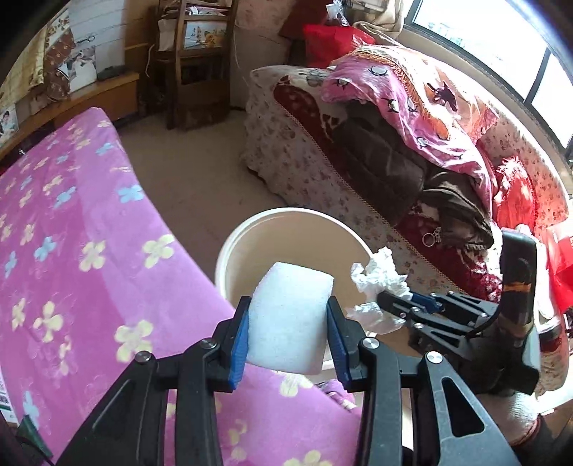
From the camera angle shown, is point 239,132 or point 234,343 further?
point 239,132

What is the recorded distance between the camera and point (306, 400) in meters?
0.14

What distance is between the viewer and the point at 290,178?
2.475ft

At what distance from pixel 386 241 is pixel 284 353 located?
55.3cm

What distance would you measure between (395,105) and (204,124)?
45.29 inches

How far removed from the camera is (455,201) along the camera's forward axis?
40.6 centimetres

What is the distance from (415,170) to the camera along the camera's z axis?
17.65 inches

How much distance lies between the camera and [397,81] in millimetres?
385

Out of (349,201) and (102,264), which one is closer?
(102,264)

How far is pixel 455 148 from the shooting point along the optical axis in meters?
0.43

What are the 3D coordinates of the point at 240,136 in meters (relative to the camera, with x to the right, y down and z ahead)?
(-0.261, -0.635, 1.135)

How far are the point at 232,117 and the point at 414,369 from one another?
156.5 cm

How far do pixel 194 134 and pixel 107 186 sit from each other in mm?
1057

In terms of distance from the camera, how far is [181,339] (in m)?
0.15

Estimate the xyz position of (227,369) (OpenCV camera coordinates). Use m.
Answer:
(-0.020, 0.042, 0.065)

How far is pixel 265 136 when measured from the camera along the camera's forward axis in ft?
2.40

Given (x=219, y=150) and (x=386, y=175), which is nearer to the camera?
(x=386, y=175)
